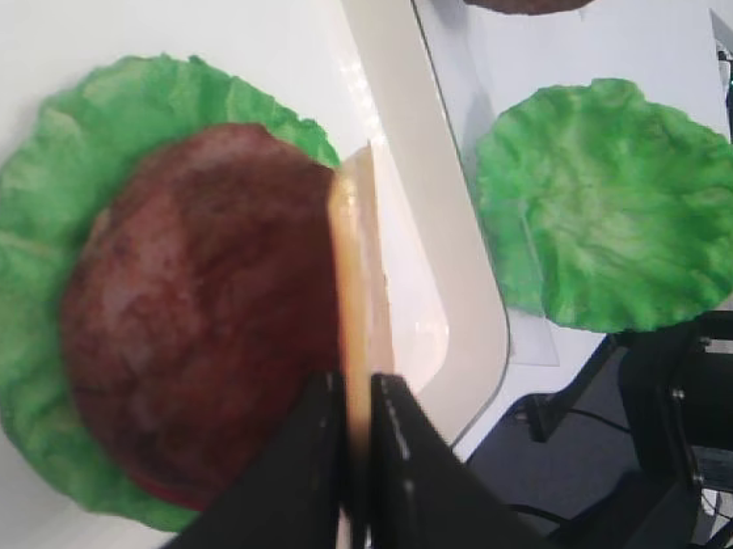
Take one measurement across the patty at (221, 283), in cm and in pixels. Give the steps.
Physical size: about 8.5 cm
Opposite edges: (88, 428), (327, 169)
Apparent size = sqrt((327 - 88)^2 + (428 - 169)^2) = 352 px
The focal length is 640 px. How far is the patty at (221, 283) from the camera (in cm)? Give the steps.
Distance = focal length * physical size / apparent size = 640 * 8.5 / 352 = 15.5 cm
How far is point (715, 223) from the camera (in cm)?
25.3
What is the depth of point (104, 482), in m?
0.149
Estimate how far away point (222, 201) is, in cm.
14.9
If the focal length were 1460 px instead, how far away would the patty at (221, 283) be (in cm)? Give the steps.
Distance = focal length * physical size / apparent size = 1460 * 8.5 / 352 = 35.3 cm
